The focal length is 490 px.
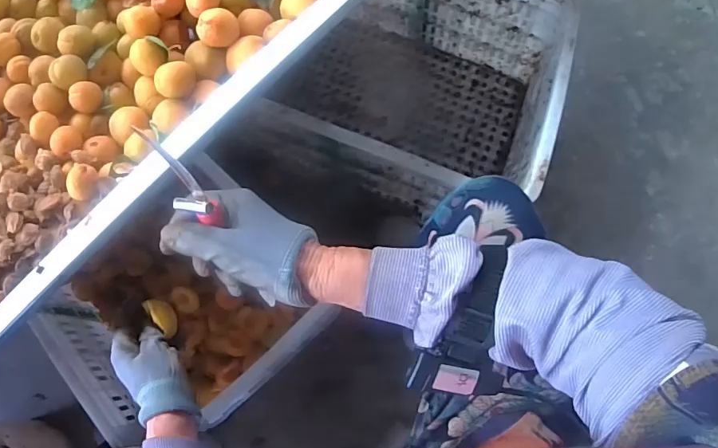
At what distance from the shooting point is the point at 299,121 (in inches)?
23.82

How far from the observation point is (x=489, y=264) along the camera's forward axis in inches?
12.78

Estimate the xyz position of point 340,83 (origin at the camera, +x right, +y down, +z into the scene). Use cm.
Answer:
(-3.0, -26.3, 90.1)

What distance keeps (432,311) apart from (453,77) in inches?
26.84

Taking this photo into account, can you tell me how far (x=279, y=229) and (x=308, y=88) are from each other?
0.61 meters

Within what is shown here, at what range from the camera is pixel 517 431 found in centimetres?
38.7

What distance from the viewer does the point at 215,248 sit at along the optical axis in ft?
1.11

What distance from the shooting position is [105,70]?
45.7 cm

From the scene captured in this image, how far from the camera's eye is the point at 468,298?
0.32m

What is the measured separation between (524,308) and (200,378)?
18.93 inches

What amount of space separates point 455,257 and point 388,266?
4.6 centimetres

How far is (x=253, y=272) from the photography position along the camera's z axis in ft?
1.10

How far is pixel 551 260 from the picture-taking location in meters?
0.31

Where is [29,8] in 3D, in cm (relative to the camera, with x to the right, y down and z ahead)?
(-40.6, -27.0, 47.0)

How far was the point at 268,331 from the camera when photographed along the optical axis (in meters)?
0.67

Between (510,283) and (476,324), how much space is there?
1.41 inches

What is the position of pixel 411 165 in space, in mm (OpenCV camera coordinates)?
(65, -71, 604)
